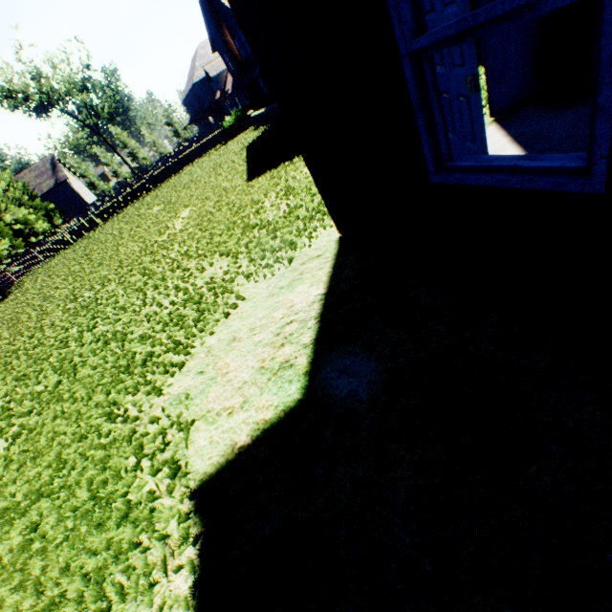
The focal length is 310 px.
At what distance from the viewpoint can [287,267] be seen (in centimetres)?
428

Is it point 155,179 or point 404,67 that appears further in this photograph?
point 155,179

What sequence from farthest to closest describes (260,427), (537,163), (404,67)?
(260,427), (404,67), (537,163)

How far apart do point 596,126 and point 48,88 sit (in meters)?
64.5

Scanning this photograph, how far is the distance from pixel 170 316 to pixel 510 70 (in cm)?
630

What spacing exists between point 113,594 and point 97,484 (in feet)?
3.60

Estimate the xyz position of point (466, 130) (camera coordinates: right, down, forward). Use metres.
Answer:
(1.92, -2.10, 3.66)

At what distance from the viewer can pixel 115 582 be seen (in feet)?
6.77

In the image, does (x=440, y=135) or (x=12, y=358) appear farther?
(x=12, y=358)

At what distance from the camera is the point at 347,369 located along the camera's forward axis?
252 cm

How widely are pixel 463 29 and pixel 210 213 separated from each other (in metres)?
8.40

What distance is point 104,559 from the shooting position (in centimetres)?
221

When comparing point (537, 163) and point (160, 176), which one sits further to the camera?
point (160, 176)

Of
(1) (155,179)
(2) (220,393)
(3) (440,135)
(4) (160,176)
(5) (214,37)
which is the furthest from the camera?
(5) (214,37)

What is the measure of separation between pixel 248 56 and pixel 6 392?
33.9 metres

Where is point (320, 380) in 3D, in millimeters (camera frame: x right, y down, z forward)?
(125, 623, 2574)

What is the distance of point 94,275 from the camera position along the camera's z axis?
34.3 ft

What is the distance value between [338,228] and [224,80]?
154 feet

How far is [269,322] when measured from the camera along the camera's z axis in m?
3.55

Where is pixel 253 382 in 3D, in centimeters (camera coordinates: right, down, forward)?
(-50, 74, 294)

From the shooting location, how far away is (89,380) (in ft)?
15.0

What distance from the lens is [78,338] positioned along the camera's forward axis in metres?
6.27

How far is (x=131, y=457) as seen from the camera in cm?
300
